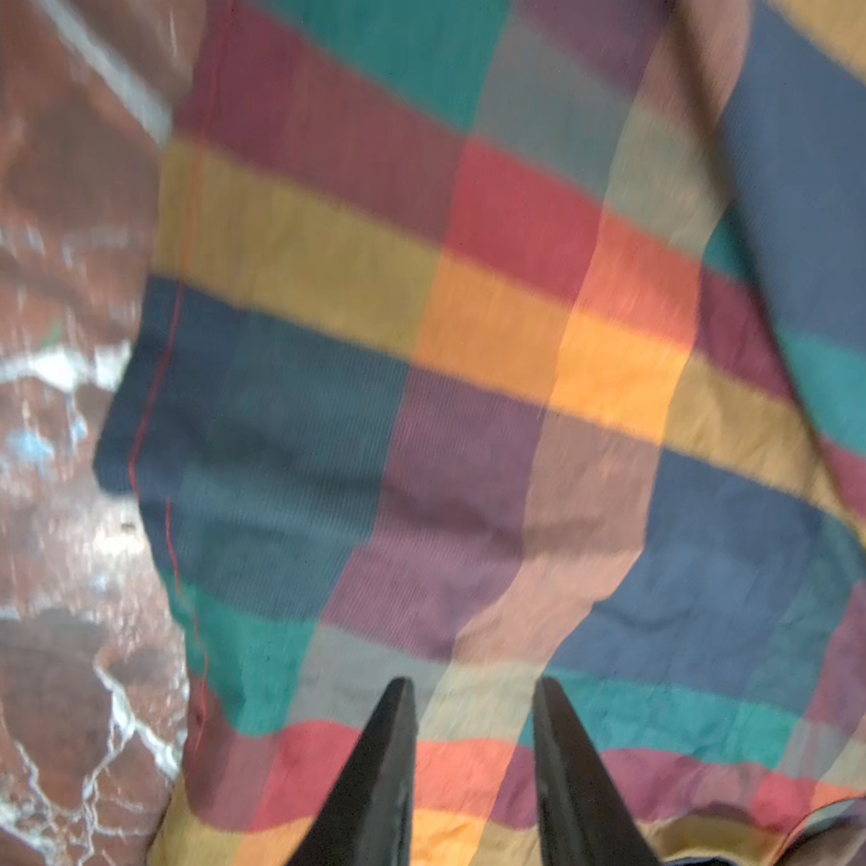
How far away along the pointing direction is the cloth near <649, 368> from the gripper fingertips? roughly 115 mm
Homework: in the wrist camera image, how far above or below the gripper axis is the cloth near <649, 368>? up by 24 mm
Is the cloth near <649, 368> to the gripper's left or to its right? right
